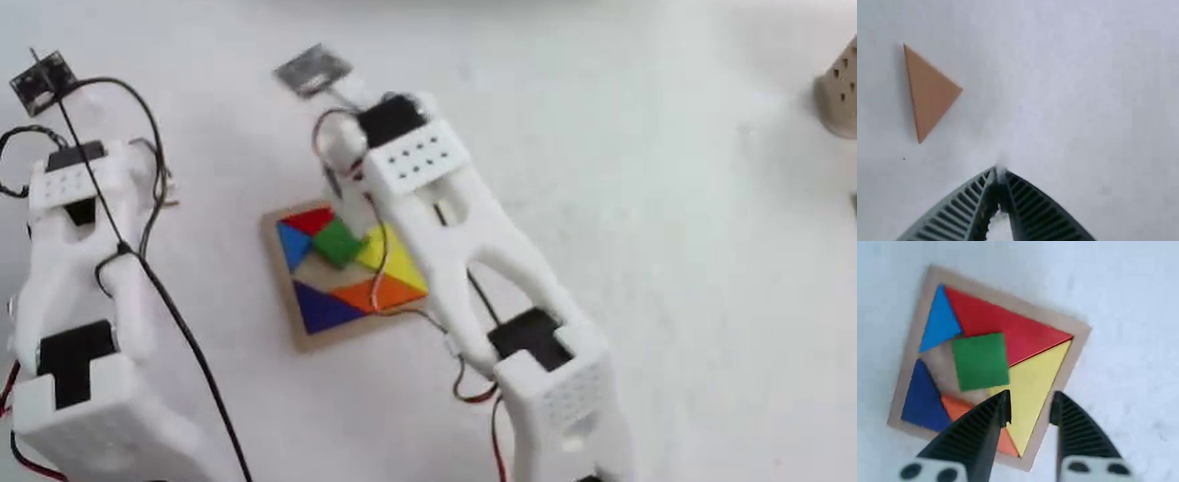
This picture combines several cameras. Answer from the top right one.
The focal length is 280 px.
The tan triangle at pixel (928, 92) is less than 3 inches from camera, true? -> No.
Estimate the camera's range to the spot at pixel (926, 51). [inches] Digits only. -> 5.5
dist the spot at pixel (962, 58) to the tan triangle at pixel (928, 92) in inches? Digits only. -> 1.0
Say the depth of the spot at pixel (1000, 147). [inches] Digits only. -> 5.8
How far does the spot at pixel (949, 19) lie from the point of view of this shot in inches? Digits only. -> 5.5
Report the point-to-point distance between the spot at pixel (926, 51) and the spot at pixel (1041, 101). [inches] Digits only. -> 2.5
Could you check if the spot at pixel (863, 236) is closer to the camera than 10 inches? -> Yes.
